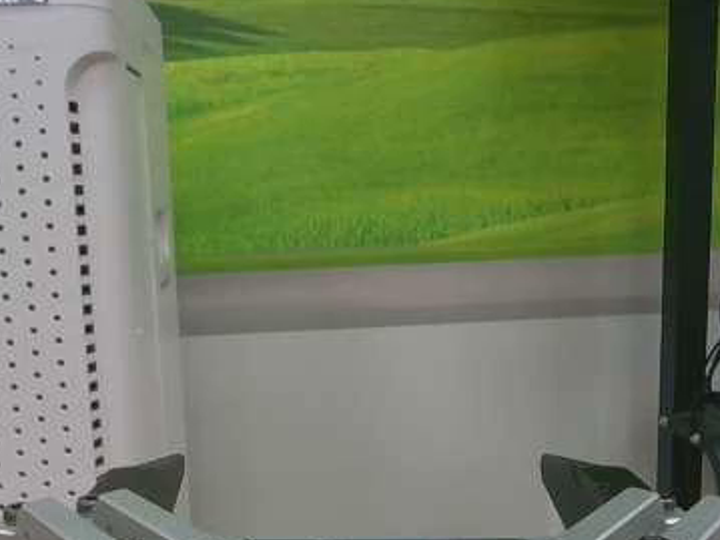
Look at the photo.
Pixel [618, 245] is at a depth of 43.8 inches.
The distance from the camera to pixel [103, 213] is 21.6 inches.
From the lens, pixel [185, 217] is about 41.3 inches away.
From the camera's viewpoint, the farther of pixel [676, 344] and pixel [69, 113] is pixel [676, 344].
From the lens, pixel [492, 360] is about 44.0 inches away.
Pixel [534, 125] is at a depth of 42.6 inches.
